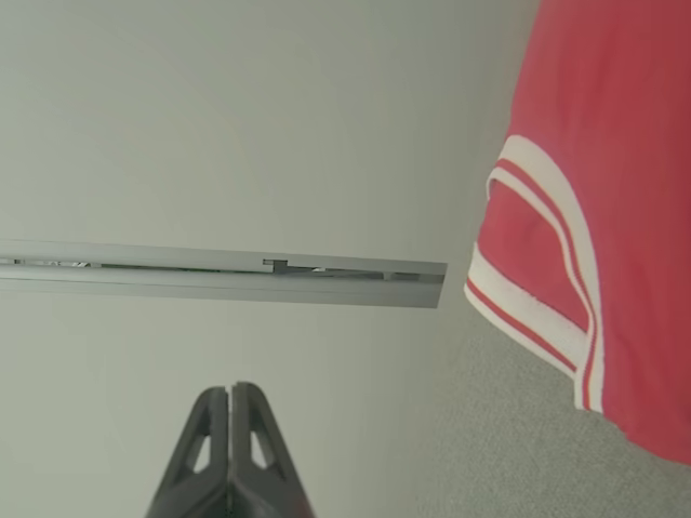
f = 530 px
<question>What distance separates the surface at x=638, y=200 from the camera? In m, please.</question>
<answer>0.174 m.</answer>
<question>How far away from the viewer does the surface at x=172, y=110 sit? In m, please.</question>
<answer>0.676 m.</answer>
<question>Tell me if the surface at x=105, y=104 is farther away than the surface at x=346, y=407.</question>
<answer>No.</answer>
<question>quick check: the surface at x=397, y=271 or the surface at x=404, y=39 closer to cam?</question>
<answer>The surface at x=404, y=39.</answer>
<question>What is the depth value of the surface at x=168, y=384? In m, please.</question>
<answer>0.795 m.</answer>
<question>Can you measure the surface at x=397, y=271 to the surface at x=168, y=384? In m, please.</question>
<answer>0.388 m.</answer>
